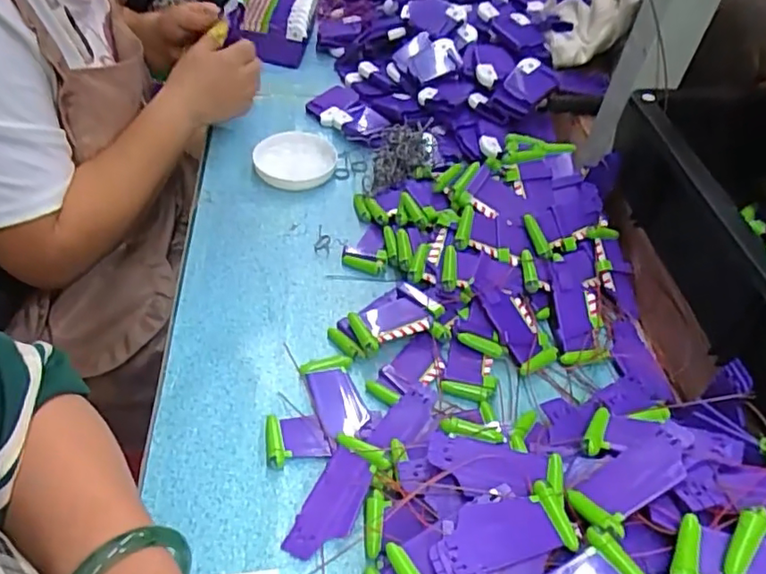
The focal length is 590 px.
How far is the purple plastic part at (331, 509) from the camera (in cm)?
40.5
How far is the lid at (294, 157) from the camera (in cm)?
64.7
